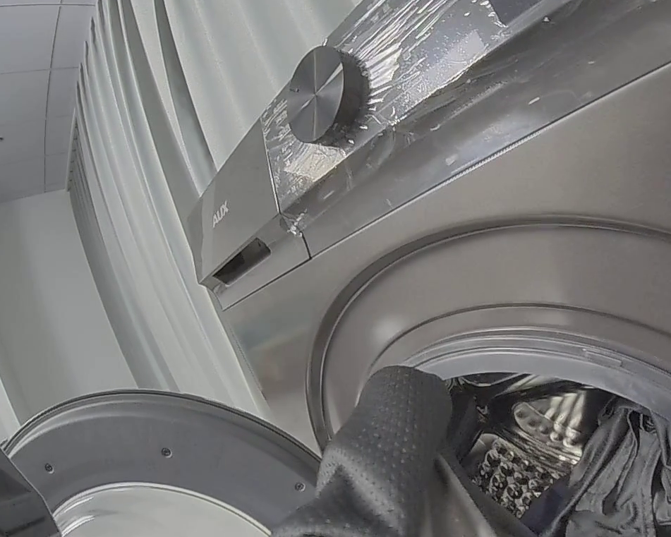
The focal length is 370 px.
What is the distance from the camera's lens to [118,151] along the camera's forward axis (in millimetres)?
1723

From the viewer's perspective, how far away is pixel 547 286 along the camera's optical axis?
16.4 centimetres

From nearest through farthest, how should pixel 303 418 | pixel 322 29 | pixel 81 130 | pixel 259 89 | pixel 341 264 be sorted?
pixel 341 264 < pixel 303 418 < pixel 322 29 < pixel 259 89 < pixel 81 130

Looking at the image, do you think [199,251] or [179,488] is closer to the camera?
[179,488]

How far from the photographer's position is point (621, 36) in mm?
99

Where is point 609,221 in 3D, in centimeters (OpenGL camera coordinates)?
(11.6, 2.0, -12.9)

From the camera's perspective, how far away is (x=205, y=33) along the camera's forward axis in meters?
1.13

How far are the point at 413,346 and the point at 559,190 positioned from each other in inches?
5.64

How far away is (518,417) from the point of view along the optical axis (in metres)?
0.53

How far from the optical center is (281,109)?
0.26 meters

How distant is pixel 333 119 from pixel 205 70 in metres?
1.25

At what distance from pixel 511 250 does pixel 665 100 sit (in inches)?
3.92

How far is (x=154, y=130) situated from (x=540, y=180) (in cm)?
155.8

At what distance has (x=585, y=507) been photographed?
292 mm

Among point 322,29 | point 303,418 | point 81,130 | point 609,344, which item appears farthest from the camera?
point 81,130

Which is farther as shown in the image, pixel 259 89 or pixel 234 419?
pixel 259 89

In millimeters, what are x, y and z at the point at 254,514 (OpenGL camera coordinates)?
(-84, -233, -313)

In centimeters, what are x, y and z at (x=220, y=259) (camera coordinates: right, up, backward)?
(-11.5, 0.9, -36.5)

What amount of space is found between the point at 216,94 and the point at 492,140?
1261mm

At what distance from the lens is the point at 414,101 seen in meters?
0.17

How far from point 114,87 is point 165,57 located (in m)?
0.60

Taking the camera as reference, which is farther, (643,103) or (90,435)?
(90,435)

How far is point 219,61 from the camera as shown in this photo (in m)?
1.11
